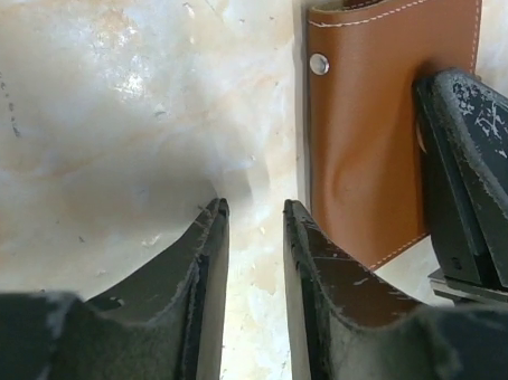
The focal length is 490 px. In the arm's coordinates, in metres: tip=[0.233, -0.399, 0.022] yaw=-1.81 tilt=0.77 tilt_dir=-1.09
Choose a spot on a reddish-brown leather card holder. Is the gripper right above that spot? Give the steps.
Reddish-brown leather card holder: at (396, 32)
Spot straight below the gripper: (237, 200)
Offset right in the image ≈ 0.050 m
Offset up in the image ≈ 0.050 m
Image right, in the arm's axes = (cos(yaw), sin(yaw)) = (cos(-1.81), sin(-1.81)) = (-0.237, -0.972)
Image up, in the arm's axes = (-sin(yaw), cos(yaw)) = (0.972, -0.237)
Move = offset right × image right + offset up × image up = 0.050 × (-0.237, -0.972) + 0.050 × (0.972, -0.237) = (0.037, -0.060) m
Target = tip + move = (0.233, -0.399) + (0.037, -0.060) = (0.270, -0.459) m
Distance to move = √(0.037² + (-0.060)²) = 0.070 m
Lined up (within 0.02 m)? 0.070 ≥ 0.02, so no
